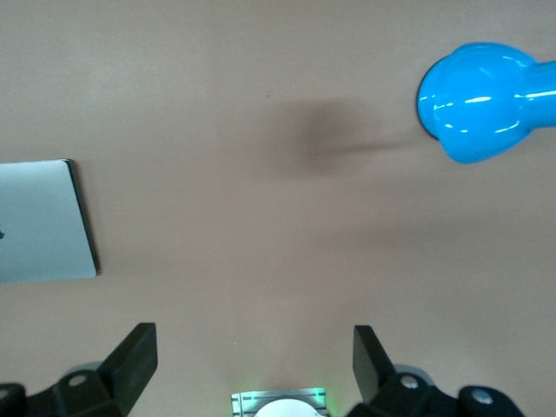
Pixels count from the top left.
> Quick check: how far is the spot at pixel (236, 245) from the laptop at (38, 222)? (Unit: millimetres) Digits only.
337
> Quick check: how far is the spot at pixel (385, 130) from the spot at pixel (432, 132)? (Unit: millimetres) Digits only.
76
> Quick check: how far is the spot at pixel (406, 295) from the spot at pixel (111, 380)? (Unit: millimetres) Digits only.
616
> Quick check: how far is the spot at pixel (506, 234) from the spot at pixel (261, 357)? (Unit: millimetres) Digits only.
520
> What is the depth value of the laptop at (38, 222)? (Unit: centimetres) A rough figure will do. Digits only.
56
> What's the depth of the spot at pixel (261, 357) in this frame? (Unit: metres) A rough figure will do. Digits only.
0.67
